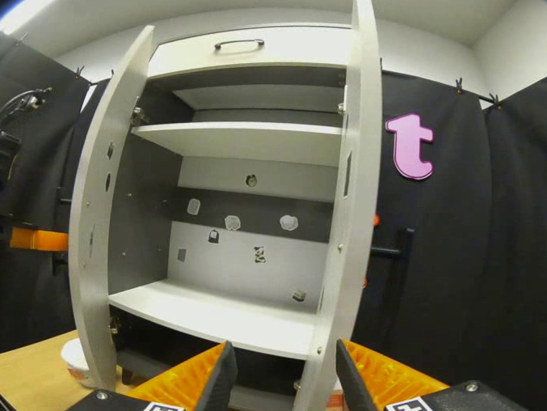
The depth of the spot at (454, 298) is 65.6 centimeters.
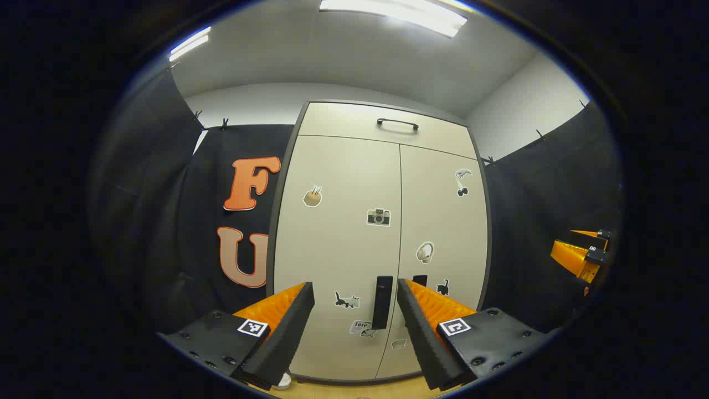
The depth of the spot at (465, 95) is 144.7 centimeters.
